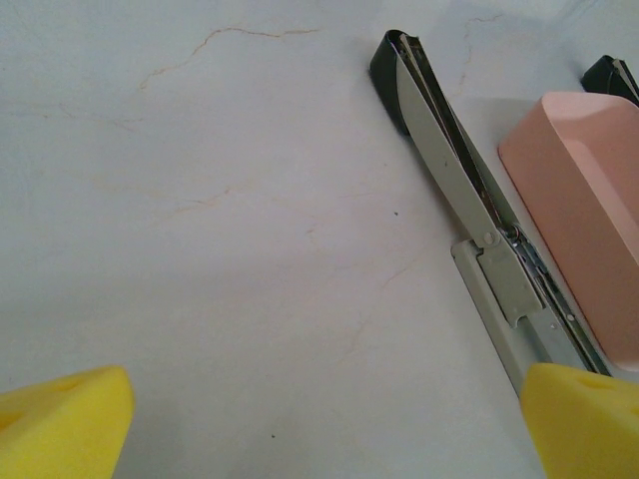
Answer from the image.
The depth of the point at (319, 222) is 19 centimeters.
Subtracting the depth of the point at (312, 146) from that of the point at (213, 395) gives -7 centimeters.
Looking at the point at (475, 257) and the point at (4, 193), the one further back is the point at (475, 257).
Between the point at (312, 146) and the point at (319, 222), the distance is 5 centimeters.
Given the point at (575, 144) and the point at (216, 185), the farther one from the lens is the point at (575, 144).
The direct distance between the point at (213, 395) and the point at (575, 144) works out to 33 centimeters.
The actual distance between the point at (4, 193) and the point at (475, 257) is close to 21 centimeters.
